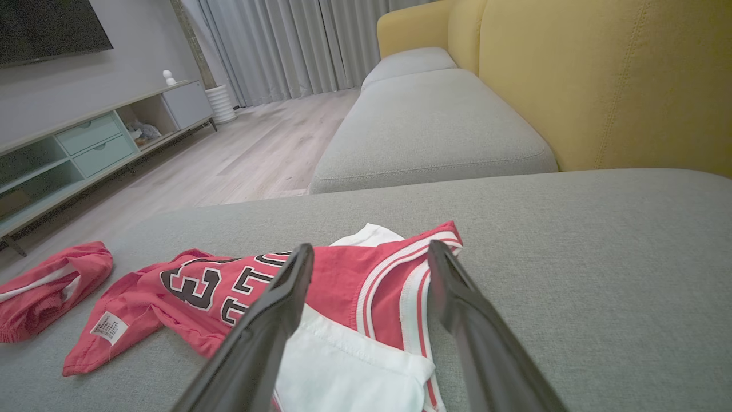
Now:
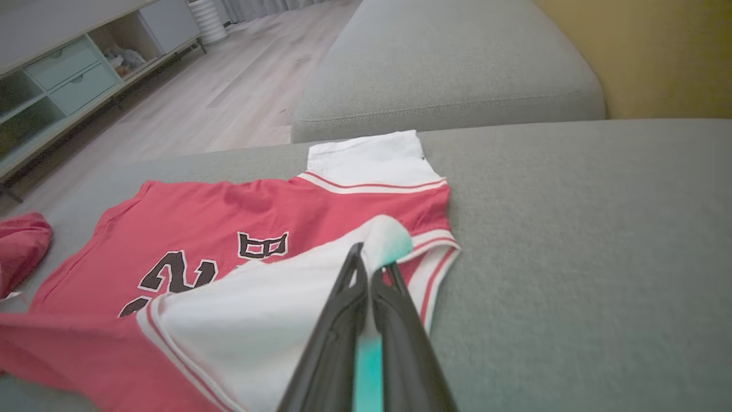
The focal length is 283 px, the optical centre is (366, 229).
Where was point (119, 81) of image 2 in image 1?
[136, 151]
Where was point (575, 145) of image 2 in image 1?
[532, 186]
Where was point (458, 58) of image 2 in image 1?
[443, 134]
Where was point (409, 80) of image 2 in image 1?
[407, 149]
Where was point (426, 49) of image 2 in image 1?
[418, 128]
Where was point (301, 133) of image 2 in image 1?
[320, 188]
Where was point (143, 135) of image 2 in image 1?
[155, 198]
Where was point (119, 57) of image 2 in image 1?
[138, 131]
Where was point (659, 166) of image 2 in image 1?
[590, 195]
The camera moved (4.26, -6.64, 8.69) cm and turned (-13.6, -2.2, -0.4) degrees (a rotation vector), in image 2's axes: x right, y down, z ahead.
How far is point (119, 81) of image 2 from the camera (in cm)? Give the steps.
In image 1: (136, 151)
Lens distortion: too large to triangulate
Depth ~ 182.0 cm
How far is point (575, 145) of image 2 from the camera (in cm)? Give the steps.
In image 1: (532, 186)
Lens distortion: small
With the camera's turn undone = (532, 186) rotated by (13.6, 2.2, 0.4) degrees = (560, 113)
Parallax in y = 113 - 145 = -32 px
Pixels from centre = 113 - 229 = -116 px
Depth = (focal length * move down - pixels from centre * move ahead) / parallax = (283 * (-6.64) - (-116) * 8.69) / (-32) = (-1879.12 - (-1008.04)) / (-32) = -871.08 / (-32) = 27.2 cm
